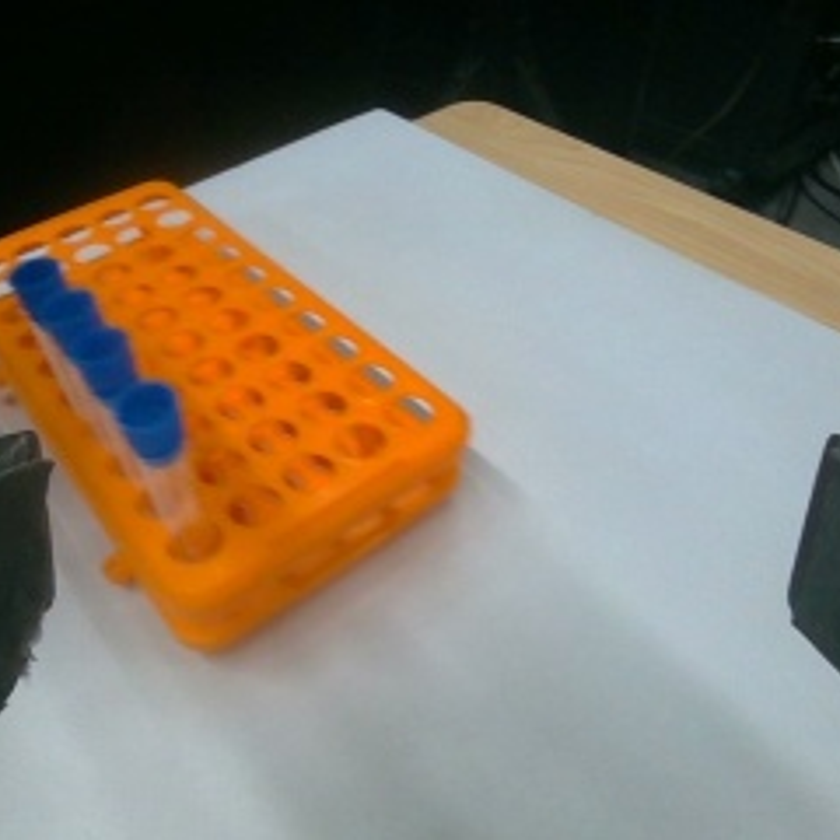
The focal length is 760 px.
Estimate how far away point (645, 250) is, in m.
0.416
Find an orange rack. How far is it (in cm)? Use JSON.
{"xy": [323, 428], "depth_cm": 27.3}
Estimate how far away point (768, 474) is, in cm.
30.5
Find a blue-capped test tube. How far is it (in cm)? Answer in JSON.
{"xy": [148, 414], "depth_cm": 18.7}
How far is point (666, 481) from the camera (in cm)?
30.6
